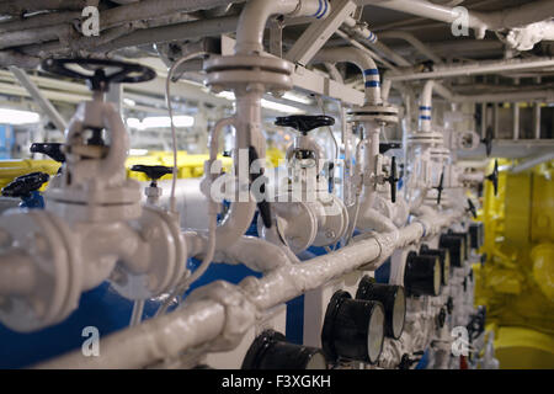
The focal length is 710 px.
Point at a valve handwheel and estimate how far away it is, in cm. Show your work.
Position in the image: (100, 72)
Opposite edges: (42, 67), (155, 75)
Size in pixels = sqrt((155 - 42)^2 + (75 - 67)^2) = 113 px
True size: about 20.4 cm
Depth = focal length * true size / size in pixels = 710 * 20.4 / 113 = 128.2 cm
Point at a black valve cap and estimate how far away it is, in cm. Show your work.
Position in the image: (282, 353)
Opposite edges: (248, 351), (325, 360)
Size in pixels = sqrt((325 - 248)^2 + (360 - 351)^2) = 78 px
True size: about 17.3 cm
Depth = focal length * true size / size in pixels = 710 * 17.3 / 78 = 157.5 cm
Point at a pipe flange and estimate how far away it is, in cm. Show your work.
Position in the image: (249, 73)
Opposite edges: (204, 70), (291, 74)
Size in pixels = sqrt((291 - 204)^2 + (74 - 70)^2) = 87 px
True size: about 18.2 cm
Depth = focal length * true size / size in pixels = 710 * 18.2 / 87 = 148.5 cm
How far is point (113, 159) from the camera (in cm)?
126.4
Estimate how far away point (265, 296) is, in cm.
149.4
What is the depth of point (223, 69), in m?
1.501
